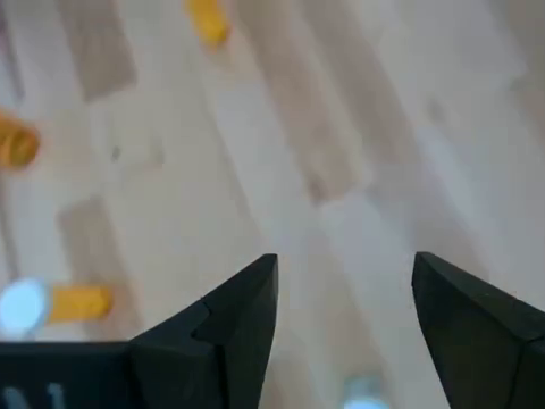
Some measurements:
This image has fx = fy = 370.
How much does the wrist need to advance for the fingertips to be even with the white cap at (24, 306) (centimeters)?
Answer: ~6.1 centimeters.
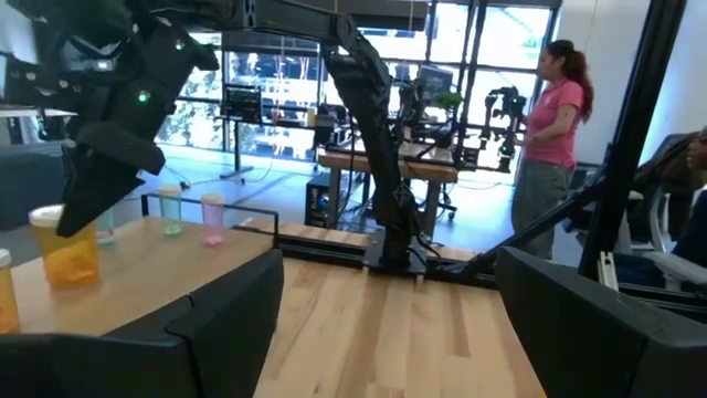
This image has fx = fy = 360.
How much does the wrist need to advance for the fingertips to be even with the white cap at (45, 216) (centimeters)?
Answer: ~18.9 centimeters.
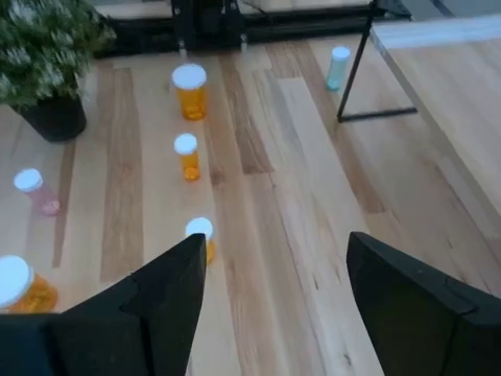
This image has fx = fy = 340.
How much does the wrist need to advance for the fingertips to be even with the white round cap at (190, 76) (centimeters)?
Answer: ~38.5 centimeters.
